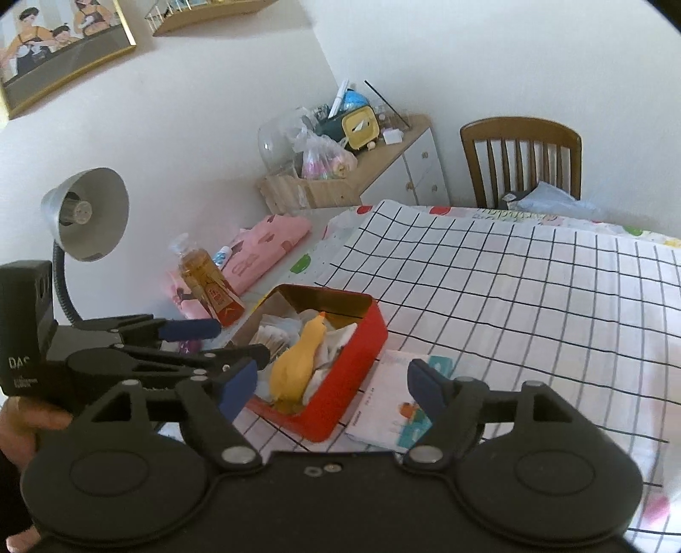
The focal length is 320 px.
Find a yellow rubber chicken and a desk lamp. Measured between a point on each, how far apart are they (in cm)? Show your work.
Yellow rubber chicken: at (298, 366), depth ≈ 33.5 cm
Desk lamp: at (85, 212), depth ≈ 36.0 cm
Gap across the image ≈ 39.0 cm
Depth gap = 36.0 - 33.5 = 2.5 cm
Distance = sqrt(gap across the image^2 + depth gap^2) = sqrt(39.0^2 + 2.5^2) = 39.1 cm
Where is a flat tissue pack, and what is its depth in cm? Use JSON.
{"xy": [396, 404], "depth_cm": 31.0}
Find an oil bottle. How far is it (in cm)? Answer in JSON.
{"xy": [208, 285], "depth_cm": 52.9}
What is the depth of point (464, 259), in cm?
46.5
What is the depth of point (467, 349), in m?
0.350
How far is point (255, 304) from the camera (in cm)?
60.2
